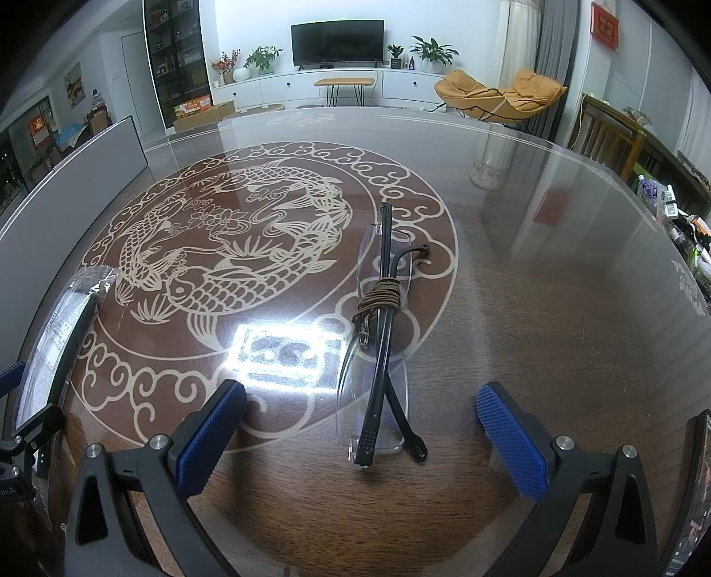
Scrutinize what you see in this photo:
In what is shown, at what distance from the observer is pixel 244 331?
12.9 centimetres

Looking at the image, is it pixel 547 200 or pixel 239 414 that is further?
pixel 547 200

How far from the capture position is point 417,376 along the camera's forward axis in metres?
0.116

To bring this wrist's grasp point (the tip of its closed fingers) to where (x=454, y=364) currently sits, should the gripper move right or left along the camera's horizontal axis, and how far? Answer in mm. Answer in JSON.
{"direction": "right", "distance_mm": 43}

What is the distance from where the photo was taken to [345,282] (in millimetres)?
148

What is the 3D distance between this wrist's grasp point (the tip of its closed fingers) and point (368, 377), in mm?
14

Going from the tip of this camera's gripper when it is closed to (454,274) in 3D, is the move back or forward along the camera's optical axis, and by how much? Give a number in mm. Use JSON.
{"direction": "forward", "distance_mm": 22}

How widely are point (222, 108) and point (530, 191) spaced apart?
3162mm

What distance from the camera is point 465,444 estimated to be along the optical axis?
0.097 m

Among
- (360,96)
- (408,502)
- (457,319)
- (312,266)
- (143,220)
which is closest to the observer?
(408,502)

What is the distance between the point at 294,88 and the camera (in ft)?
7.036

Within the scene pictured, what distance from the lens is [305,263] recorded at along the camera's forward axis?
0.156m

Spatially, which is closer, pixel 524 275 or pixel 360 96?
pixel 524 275

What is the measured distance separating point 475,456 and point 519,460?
3.3 cm

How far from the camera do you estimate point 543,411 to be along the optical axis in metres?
0.102

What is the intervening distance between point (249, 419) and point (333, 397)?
3.8cm

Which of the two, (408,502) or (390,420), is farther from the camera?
(390,420)

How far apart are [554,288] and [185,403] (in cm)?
22.3

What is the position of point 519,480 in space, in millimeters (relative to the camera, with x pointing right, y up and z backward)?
(49, -54, -61)

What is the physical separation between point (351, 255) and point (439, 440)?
111 mm

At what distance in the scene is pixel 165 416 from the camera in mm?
100

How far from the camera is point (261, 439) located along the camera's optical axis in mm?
99

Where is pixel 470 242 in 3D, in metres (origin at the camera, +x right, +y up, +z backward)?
(0.074, 0.042, -0.169)

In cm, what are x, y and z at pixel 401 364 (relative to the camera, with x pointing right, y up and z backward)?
(1.9, -2.6, -12.0)

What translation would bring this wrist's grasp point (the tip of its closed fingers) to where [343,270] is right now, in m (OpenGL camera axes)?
(-0.010, 0.056, -0.024)

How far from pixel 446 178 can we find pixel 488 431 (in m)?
0.213

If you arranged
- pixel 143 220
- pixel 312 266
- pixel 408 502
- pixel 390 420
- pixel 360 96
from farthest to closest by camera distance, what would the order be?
1. pixel 360 96
2. pixel 143 220
3. pixel 312 266
4. pixel 390 420
5. pixel 408 502
